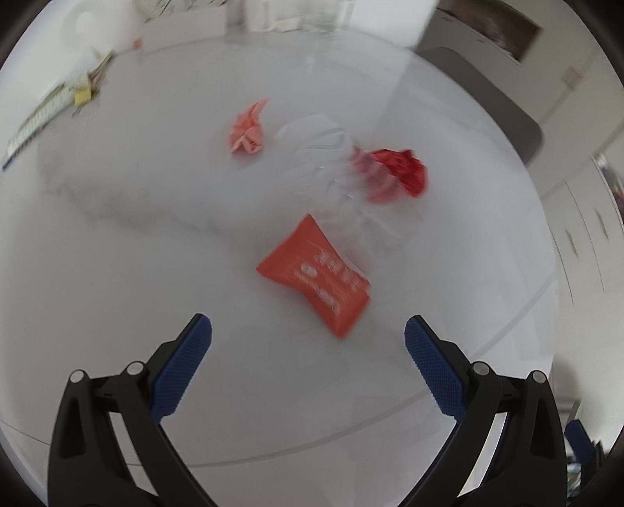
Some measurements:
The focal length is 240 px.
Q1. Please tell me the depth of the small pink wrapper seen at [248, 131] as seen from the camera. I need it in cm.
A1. 20.0 cm

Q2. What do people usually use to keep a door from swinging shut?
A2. A doorstop

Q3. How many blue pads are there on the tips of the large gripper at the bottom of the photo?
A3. Two

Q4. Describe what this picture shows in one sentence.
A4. A black gripper with blue pads is open above a white marbled table with an orange-red packet, crumpled pink and red pieces, and some clear plastic on it.

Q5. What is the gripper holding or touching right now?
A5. Nothing

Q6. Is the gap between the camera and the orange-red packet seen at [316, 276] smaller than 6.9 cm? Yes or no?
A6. no

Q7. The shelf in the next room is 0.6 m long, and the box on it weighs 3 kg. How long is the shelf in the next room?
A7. 0.6 m

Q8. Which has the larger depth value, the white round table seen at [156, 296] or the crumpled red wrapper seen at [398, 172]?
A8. the crumpled red wrapper

